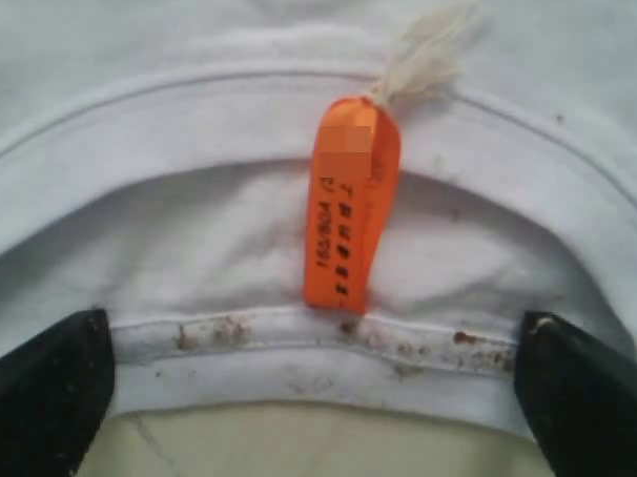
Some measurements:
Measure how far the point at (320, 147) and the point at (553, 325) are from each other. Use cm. 6.1 cm
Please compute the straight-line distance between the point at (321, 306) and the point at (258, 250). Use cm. 1.9 cm
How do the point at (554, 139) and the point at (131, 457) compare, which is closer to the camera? the point at (554, 139)
